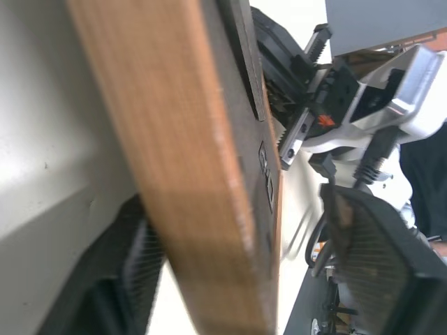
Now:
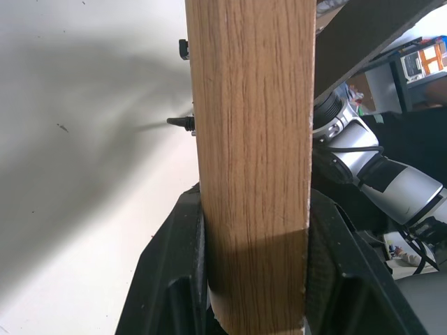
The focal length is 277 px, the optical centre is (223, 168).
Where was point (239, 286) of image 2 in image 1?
moved
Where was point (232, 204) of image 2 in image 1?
moved
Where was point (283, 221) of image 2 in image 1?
moved
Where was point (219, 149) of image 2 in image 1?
moved
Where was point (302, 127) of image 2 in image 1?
moved
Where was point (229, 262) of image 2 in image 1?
moved
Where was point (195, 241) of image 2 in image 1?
on the gripper
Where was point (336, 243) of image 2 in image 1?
on the gripper
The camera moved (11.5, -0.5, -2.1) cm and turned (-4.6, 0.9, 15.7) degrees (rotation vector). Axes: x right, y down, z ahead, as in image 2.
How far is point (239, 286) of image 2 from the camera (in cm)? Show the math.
Same point in image 1: it moved, so can't triangulate
Depth ≈ 7.6 cm
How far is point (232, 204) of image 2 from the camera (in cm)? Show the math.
Same point in image 1: it moved, so can't triangulate
Depth ≈ 7.0 cm
